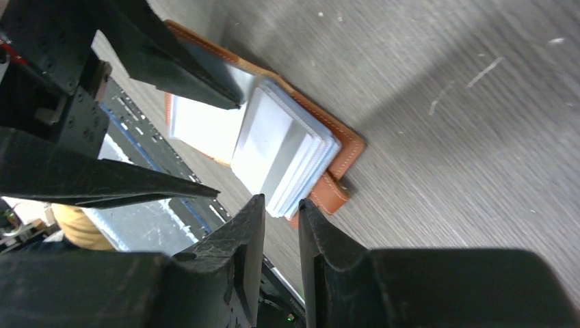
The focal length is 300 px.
<question>You're trying to reach the card holder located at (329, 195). Move left or right?
a. left
b. right</question>
<answer>b</answer>
